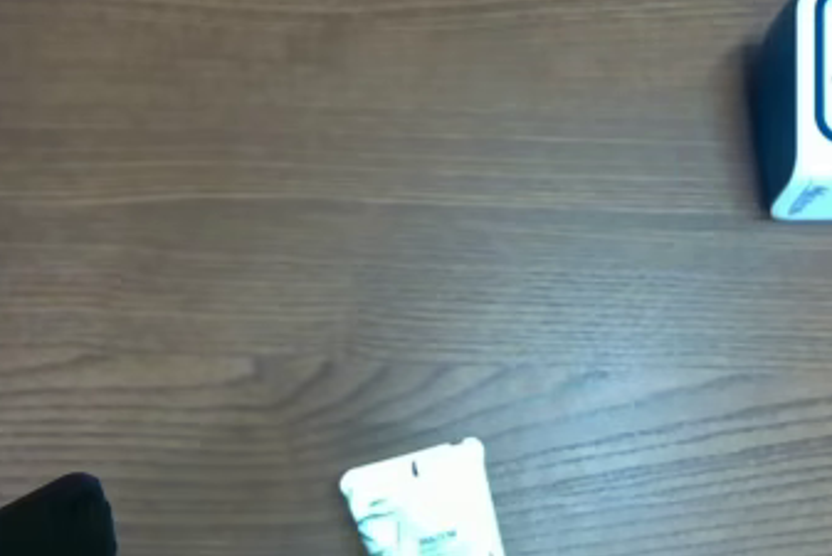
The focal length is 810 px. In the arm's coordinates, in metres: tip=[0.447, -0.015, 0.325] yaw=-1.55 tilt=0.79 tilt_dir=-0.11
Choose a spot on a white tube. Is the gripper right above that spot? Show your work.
White tube: pixel (420, 502)
Spot straight below the gripper: (437, 511)
Error right in the picture ≈ -0.008 m
Error up in the picture ≈ 0.004 m
Picture right, in the arm's axes = (cos(yaw), sin(yaw)) = (cos(-1.55), sin(-1.55)) = (0.021, -1.000)
Picture up, in the arm's axes = (-sin(yaw), cos(yaw)) = (1.000, 0.021)
Move = error right × picture right + error up × picture up = -0.008 × (0.021, -1.000) + 0.004 × (1.000, 0.021) = (0.004, 0.008) m
Goal = tip + move = (0.447, -0.015) + (0.004, 0.008) = (0.451, -0.007) m
Distance to move = √(0.004² + 0.008²) = 0.009 m
Lined up (within 0.02 m)? 0.009 < 0.02, so yes
